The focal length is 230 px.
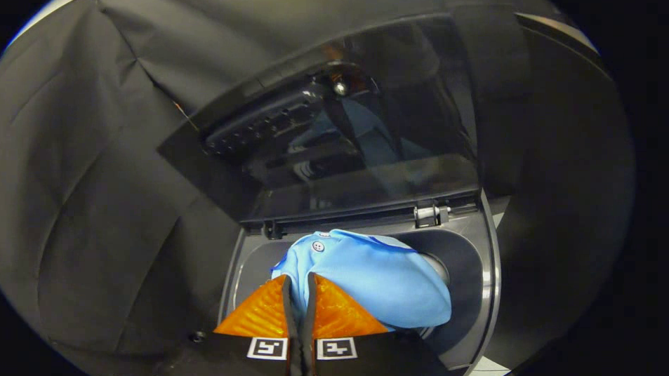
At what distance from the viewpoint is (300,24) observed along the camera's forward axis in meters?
0.479

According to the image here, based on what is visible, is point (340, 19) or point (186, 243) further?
point (186, 243)

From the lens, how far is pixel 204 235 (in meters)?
0.641

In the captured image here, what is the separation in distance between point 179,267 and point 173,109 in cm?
56.7

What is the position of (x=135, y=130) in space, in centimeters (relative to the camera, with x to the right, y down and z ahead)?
(-55.7, -19.0, 45.3)

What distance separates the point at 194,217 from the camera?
0.617 m

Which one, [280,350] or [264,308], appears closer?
[280,350]

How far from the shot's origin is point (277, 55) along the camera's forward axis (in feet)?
1.783

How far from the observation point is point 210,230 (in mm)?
660

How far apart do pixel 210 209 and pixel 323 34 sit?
709 millimetres

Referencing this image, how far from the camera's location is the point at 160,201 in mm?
528

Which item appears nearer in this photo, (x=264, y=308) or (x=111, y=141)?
(x=264, y=308)

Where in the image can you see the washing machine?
(484, 275)

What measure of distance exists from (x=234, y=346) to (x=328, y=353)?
3.4 cm

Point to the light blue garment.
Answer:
(375, 282)

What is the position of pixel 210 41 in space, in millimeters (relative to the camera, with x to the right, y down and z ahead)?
(-341, -496, 465)

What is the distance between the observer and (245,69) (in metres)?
0.554

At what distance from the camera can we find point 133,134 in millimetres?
448

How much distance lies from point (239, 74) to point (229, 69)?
35 millimetres
